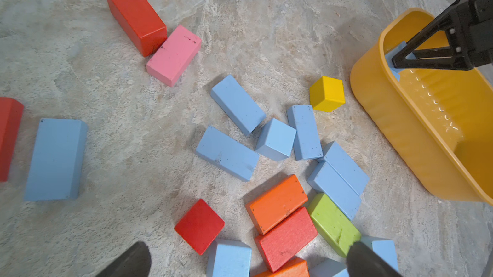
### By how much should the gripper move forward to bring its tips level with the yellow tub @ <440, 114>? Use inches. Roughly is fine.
10

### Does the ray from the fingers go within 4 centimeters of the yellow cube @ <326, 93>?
No

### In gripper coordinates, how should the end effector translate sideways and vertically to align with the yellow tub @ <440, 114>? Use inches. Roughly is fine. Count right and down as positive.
(12, 2)

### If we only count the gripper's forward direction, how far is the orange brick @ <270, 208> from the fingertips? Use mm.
84

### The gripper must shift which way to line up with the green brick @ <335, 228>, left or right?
right

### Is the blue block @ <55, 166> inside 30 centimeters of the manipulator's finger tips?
Yes

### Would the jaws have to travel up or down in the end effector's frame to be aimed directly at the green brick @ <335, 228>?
down

